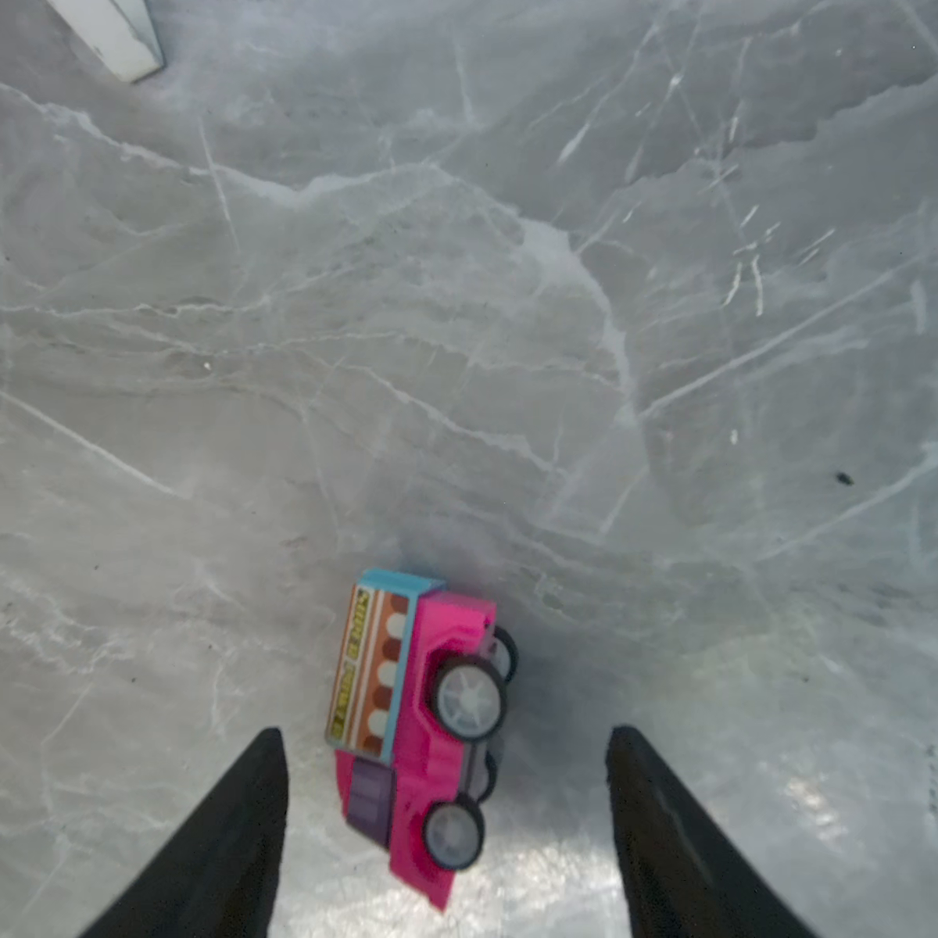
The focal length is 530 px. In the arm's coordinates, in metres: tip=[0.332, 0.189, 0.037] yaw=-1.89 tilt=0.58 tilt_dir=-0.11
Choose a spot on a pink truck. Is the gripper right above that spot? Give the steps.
Pink truck: at (427, 666)
Going straight down, the gripper lands at: (443, 747)
Offset right in the image ≈ -0.003 m
Offset up in the image ≈ 0.014 m
Image right, in the arm's axes = (cos(yaw), sin(yaw)) = (cos(-1.89), sin(-1.89)) = (-0.314, -0.949)
Image up, in the arm's axes = (-sin(yaw), cos(yaw)) = (0.949, -0.314)
Move = offset right × image right + offset up × image up = -0.003 × (-0.314, -0.949) + 0.014 × (0.949, -0.314) = (0.014, -0.002) m
Goal = tip + move = (0.332, 0.189) + (0.014, -0.002) = (0.346, 0.187) m
Distance to move = √(0.014² + (-0.002)²) = 0.014 m
Lined up (within 0.02 m)? 0.014 < 0.02, so yes
